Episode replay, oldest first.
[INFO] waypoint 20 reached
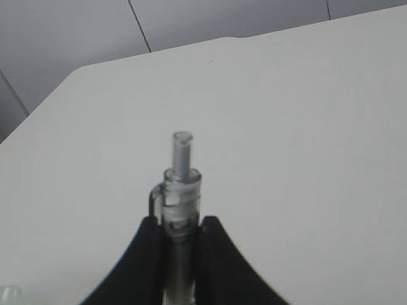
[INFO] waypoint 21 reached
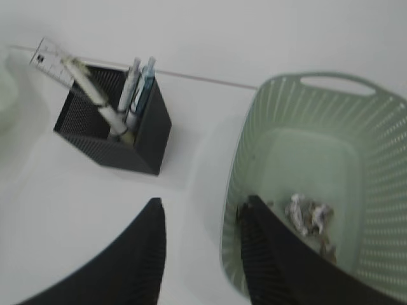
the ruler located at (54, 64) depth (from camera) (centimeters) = 25.6
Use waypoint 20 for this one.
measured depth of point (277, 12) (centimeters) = 82.5
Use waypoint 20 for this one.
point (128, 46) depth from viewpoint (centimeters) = 96.4
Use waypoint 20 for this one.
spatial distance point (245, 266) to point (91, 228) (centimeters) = 42.5
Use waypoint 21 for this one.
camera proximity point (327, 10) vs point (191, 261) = point (191, 261)
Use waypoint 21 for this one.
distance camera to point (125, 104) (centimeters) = 29.1
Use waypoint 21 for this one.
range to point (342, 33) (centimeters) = 42.0
